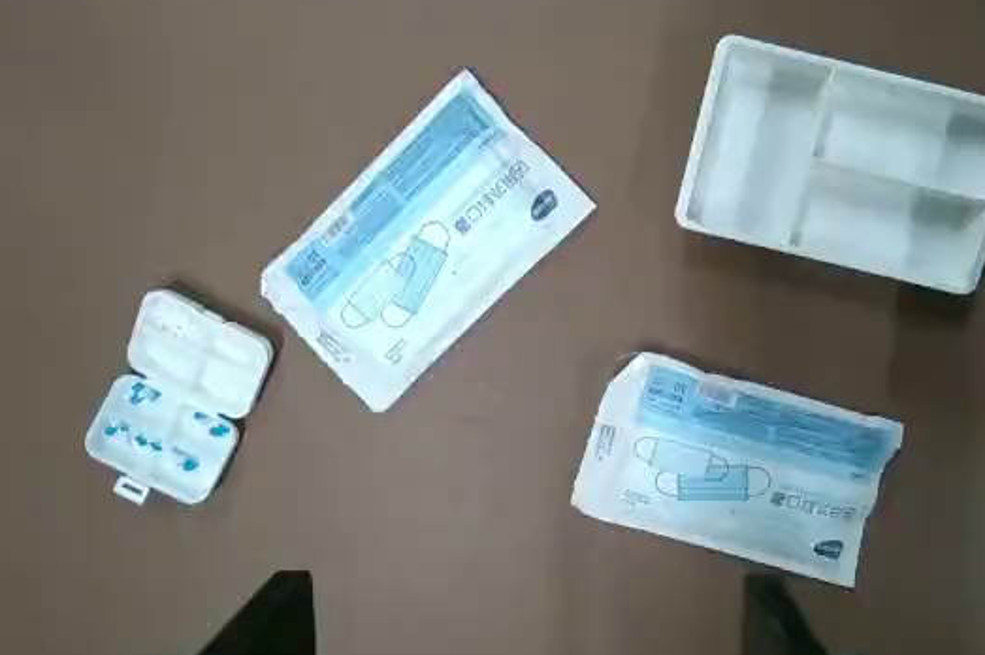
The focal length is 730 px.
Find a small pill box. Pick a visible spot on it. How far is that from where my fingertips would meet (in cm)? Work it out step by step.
Where the fingertips would meet: at (533, 584), depth ≈ 15.6 cm
Small pill box: at (164, 430), depth ≈ 60.3 cm
Ahead = object depth - fingertip depth = 60.3 - 15.6 = 44.7 cm
Right of the fingertips ≈ -33.0 cm
Down from the fingertips ≈ 1.8 cm
Distance = sqrt(ahead^2 + right^2 + down^2) = sqrt(44.7^2 + (-33.0)^2 + 1.8^2) = 55.6 cm
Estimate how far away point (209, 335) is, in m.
0.59
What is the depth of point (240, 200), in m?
0.59
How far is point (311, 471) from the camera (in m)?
0.61
